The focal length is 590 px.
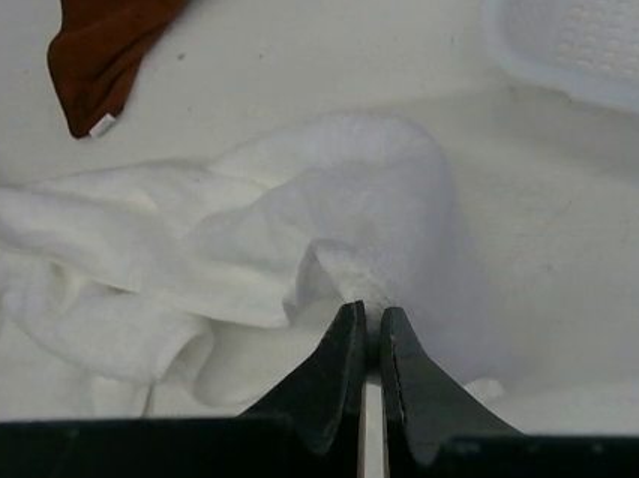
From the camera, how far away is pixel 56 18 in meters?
0.549

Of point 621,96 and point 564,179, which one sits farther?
point 564,179

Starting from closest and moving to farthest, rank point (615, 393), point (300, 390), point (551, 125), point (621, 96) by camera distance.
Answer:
point (300, 390)
point (621, 96)
point (615, 393)
point (551, 125)

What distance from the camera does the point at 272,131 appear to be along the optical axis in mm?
476

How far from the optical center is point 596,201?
40.0 centimetres

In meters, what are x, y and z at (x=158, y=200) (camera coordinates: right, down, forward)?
(-0.122, -0.030, 0.464)

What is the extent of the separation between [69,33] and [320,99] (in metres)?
0.213

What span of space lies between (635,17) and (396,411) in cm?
42.9

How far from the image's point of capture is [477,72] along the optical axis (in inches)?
17.08

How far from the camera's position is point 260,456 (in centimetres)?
3.4

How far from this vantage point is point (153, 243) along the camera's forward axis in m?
0.448

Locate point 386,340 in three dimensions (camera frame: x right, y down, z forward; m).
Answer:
(0.013, 0.020, 0.117)

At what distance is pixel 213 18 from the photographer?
0.503 meters

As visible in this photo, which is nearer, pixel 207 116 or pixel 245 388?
pixel 245 388

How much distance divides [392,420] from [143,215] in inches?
16.47

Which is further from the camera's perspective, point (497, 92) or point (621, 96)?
point (497, 92)

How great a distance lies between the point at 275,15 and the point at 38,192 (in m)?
0.248

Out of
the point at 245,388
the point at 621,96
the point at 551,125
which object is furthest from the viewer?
the point at 245,388

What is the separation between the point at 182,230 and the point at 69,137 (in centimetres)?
16.3

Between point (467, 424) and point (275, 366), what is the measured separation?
0.432 m

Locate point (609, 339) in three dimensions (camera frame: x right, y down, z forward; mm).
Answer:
(200, 69, 388)

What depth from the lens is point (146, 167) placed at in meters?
0.493

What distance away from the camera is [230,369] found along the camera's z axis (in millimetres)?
464
